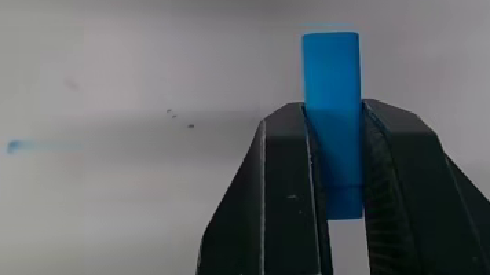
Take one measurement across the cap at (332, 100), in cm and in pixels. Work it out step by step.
Real span ≈ 3.2 cm
Endpoints: (330, 31), (338, 219)
Apparent span = √((338 − 330)² + (219 − 31)²) = 188 px
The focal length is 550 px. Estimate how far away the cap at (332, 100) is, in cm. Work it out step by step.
Distance from the camera = focal length × real span / apparent span = 550 × 3.2 / 188 = 9.4 cm
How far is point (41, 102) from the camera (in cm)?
15.4
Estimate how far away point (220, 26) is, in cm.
17.9
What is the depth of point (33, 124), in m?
0.15
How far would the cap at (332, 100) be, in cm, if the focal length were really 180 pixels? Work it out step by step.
Distance from the camera = focal length × real span / apparent span = 180 × 3.2 / 188 = 3.1 cm
